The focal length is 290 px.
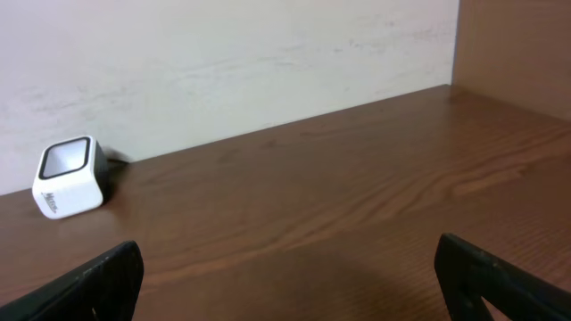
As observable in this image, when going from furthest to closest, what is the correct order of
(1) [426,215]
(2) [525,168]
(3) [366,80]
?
(3) [366,80]
(2) [525,168]
(1) [426,215]

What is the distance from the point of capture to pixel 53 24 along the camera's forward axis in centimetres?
44.8

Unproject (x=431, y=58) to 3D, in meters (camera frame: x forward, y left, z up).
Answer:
(0.616, -0.318, 0.217)

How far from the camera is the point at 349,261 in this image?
289mm

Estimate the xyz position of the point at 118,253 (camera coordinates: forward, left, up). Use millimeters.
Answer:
(84, 48, -28)

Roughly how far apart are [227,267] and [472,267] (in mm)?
271

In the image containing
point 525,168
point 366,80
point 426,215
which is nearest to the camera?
point 426,215

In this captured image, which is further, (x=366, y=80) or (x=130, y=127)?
(x=366, y=80)

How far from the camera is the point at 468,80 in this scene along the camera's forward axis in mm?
605

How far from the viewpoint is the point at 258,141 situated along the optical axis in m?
0.562

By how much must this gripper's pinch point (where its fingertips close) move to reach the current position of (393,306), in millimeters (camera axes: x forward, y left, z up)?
(148, -93, -89)

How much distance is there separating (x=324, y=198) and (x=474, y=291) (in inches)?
11.99

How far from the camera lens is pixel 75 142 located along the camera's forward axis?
0.484 m

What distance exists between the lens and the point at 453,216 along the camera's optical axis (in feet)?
1.040

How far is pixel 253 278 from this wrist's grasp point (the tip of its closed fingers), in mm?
217

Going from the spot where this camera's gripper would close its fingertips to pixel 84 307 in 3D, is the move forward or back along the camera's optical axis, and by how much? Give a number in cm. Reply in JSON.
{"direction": "back", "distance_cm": 2.7}

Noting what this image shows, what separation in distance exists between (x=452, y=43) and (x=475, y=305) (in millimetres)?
678

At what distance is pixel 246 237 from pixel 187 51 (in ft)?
1.146

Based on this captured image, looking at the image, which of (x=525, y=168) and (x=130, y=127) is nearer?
(x=525, y=168)

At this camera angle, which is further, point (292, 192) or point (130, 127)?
point (130, 127)

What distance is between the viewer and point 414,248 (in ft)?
0.951

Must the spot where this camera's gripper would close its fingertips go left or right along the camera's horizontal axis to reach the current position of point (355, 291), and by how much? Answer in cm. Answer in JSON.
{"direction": "right", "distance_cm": 6.6}

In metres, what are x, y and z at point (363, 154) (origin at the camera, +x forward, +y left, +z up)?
(0.458, -0.128, 0.007)

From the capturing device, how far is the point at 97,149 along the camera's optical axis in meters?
0.490

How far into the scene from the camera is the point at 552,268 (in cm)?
24.8

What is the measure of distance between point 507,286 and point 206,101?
0.544 meters

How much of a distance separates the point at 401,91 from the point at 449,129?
0.188 metres
